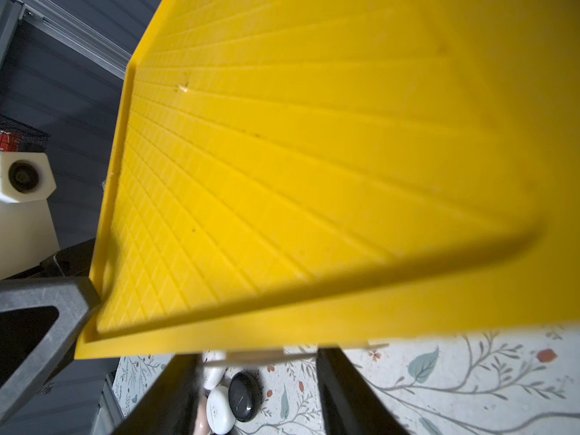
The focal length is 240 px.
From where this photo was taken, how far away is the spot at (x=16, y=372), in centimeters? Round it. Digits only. 10
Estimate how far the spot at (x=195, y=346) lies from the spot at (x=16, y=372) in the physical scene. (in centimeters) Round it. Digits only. 11
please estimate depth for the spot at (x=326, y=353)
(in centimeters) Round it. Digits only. 8
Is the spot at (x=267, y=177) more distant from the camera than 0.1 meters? No
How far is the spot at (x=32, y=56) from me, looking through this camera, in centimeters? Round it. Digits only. 43
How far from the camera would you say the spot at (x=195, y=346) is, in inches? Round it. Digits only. 3
